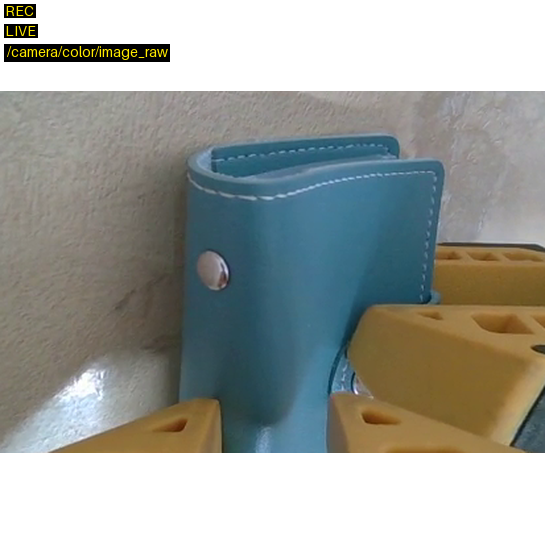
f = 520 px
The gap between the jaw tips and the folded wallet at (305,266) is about 2.9 cm.
